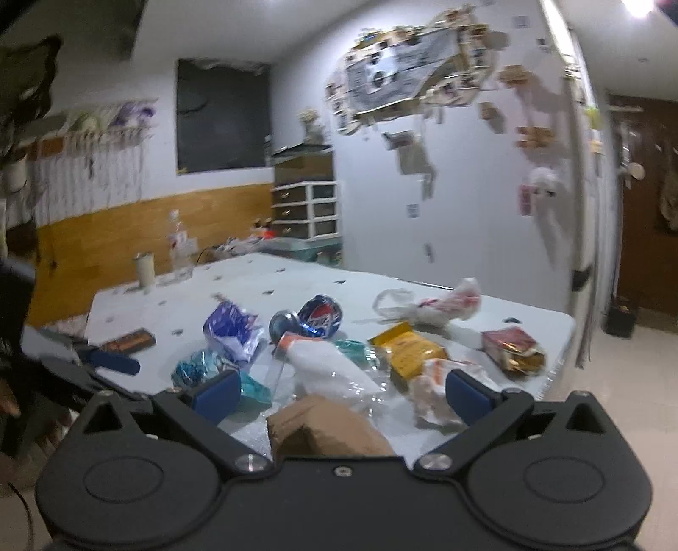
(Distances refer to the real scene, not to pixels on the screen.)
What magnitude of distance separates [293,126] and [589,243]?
1.710 meters

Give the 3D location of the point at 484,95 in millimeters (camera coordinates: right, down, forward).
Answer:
(486, -702, 874)

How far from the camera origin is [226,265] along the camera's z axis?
109.3cm

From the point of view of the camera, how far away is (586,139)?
2.515 feet

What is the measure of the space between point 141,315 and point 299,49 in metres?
1.812

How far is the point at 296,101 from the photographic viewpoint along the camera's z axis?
64.81 inches

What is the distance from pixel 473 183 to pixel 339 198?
75.5cm

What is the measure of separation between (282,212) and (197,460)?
167.1 cm

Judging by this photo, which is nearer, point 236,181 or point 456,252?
point 456,252

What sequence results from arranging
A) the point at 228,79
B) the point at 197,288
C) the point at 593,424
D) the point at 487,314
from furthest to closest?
the point at 228,79 > the point at 197,288 > the point at 487,314 > the point at 593,424

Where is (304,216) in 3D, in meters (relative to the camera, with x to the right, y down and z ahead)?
(-0.209, -0.382, 1.511)

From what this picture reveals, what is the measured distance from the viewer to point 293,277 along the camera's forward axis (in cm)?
84.1

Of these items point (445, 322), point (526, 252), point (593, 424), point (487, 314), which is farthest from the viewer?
point (526, 252)

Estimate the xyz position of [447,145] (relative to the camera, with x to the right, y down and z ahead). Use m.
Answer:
(0.381, -0.568, 1.066)

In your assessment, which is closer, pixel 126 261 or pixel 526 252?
pixel 526 252

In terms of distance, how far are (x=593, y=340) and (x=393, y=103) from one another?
1.975 metres

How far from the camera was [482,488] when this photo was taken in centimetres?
4.5

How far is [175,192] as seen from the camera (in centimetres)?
152.8

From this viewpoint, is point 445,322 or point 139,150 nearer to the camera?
point 445,322

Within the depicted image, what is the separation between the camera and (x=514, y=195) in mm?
922

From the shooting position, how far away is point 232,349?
364mm

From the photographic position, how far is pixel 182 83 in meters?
1.405

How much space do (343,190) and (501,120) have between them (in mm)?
897
